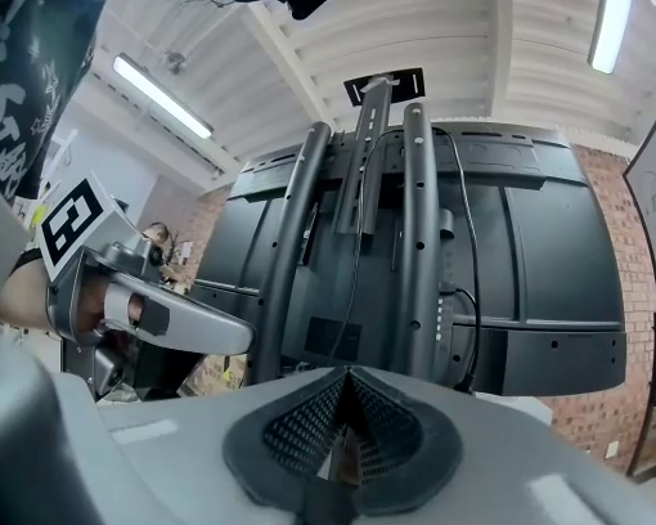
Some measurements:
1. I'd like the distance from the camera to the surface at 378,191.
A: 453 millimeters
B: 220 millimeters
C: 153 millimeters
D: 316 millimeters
D
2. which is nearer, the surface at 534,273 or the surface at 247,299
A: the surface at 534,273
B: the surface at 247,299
A
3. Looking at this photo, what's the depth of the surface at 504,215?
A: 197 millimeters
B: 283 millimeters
B
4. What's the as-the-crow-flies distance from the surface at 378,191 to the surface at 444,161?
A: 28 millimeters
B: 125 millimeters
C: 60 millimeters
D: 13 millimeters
B
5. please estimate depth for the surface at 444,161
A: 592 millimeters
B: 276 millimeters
B
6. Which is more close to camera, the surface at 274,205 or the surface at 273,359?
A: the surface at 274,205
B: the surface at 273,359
B
